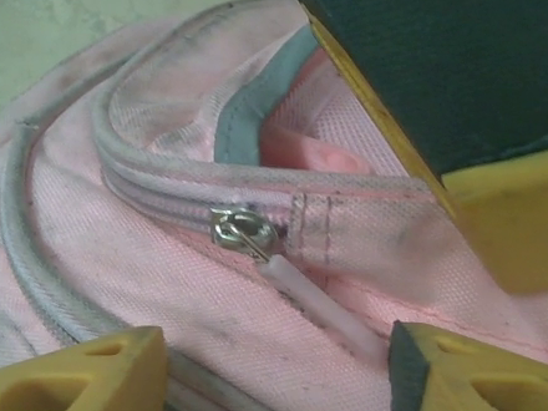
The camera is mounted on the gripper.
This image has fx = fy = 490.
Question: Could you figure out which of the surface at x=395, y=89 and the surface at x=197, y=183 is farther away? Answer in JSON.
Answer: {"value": "surface at x=197, y=183"}

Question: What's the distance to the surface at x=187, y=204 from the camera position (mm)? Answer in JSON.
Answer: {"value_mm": 107}

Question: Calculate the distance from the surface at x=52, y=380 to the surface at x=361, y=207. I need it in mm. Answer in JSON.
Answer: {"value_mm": 60}

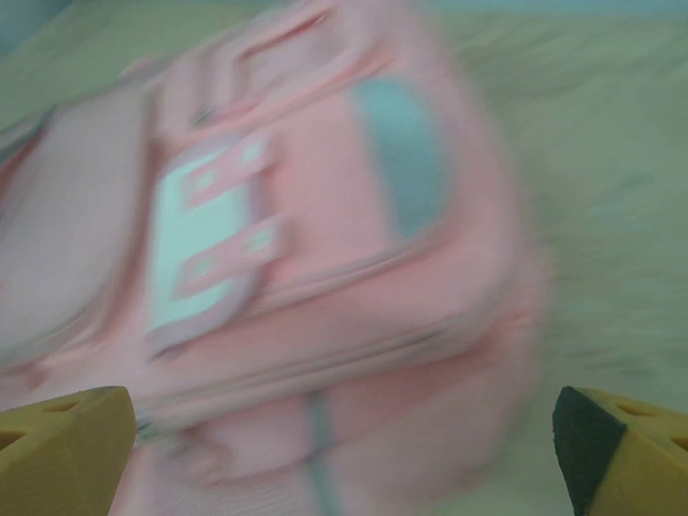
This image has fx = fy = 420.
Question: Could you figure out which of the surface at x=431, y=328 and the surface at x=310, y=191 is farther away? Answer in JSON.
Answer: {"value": "surface at x=310, y=191"}

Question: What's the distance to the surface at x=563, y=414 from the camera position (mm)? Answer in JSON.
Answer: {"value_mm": 90}

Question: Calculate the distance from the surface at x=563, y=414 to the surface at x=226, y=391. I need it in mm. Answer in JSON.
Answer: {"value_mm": 144}

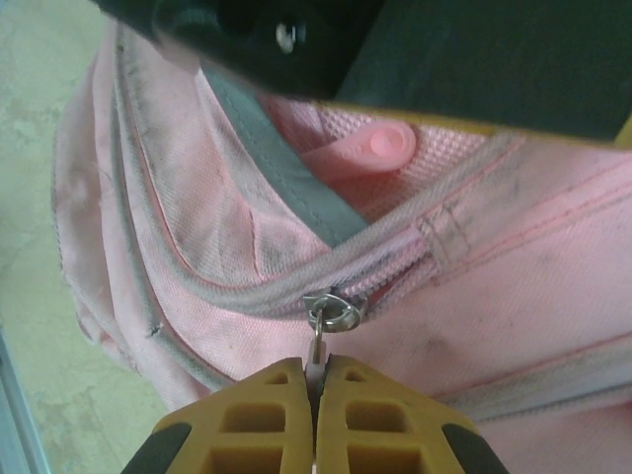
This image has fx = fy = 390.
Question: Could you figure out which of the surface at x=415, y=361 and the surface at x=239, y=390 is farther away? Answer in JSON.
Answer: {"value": "surface at x=415, y=361"}

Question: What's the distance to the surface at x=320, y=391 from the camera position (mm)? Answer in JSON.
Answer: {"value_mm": 73}

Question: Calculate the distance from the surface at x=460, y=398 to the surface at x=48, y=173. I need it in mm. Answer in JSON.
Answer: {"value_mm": 356}

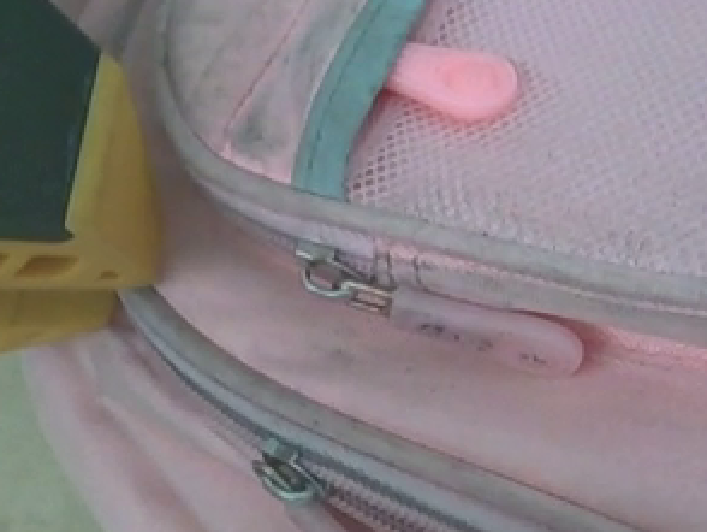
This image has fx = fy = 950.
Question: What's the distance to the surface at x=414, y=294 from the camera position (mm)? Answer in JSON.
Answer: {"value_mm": 163}

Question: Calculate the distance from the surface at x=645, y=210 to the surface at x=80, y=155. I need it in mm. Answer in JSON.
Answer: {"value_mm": 89}

